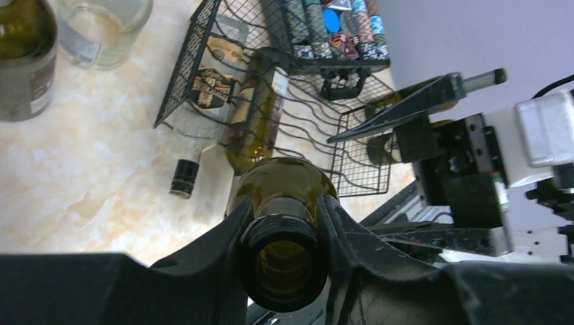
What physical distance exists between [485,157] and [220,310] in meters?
0.241

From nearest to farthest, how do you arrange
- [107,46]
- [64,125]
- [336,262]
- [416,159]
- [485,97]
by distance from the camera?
1. [336,262]
2. [416,159]
3. [107,46]
4. [64,125]
5. [485,97]

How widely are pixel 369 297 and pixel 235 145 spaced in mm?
420

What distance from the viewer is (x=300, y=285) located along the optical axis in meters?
0.107

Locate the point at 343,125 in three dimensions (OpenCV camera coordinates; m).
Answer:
(0.129, -0.085, 0.713)

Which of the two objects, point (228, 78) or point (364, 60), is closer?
point (228, 78)

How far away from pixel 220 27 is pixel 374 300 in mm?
481

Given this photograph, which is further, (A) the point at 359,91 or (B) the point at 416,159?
(A) the point at 359,91

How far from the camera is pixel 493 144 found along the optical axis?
0.239 m

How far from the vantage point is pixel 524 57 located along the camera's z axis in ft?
2.291

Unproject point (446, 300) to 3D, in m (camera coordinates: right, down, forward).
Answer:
(0.021, 0.018, 0.041)

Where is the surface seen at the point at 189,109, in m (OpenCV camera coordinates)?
(-0.129, -0.071, 0.417)

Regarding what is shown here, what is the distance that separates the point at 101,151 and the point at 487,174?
1.424 feet

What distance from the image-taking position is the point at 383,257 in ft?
0.253

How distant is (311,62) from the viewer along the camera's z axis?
0.598 m

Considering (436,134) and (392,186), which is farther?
(392,186)

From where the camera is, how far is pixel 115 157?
0.421 metres

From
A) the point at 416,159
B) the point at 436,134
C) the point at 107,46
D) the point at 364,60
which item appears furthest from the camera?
the point at 364,60

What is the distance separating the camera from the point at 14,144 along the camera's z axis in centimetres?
35.9

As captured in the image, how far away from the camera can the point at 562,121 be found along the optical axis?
18.0 cm

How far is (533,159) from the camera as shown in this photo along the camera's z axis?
0.191m

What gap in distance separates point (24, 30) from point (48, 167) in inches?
8.35

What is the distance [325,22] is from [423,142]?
0.443m
